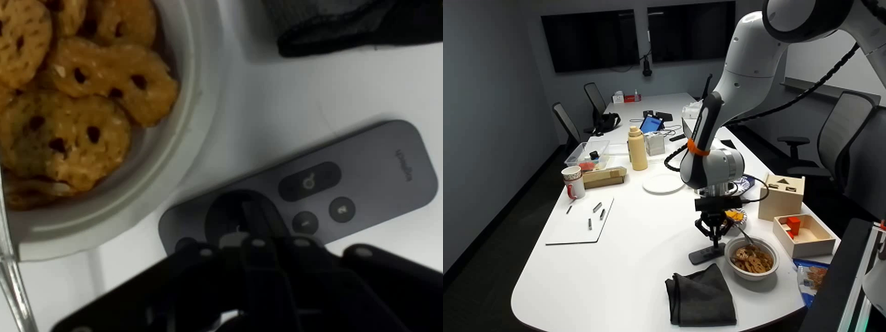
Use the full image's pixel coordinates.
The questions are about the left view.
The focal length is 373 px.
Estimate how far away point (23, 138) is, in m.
0.168
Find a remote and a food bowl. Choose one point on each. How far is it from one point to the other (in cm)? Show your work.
Remote: at (377, 175), depth ≈ 18.8 cm
Food bowl: at (185, 152), depth ≈ 13.8 cm
Difference across the image ≈ 9.6 cm
Depth difference = 18.8 − 13.8 = 5.0 cm
Straight-line distance = √(difference across the image² + depth difference²) = √(9.6² + 5.0²) = 10.8 cm
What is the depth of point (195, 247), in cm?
12.1
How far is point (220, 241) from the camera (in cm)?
19.0
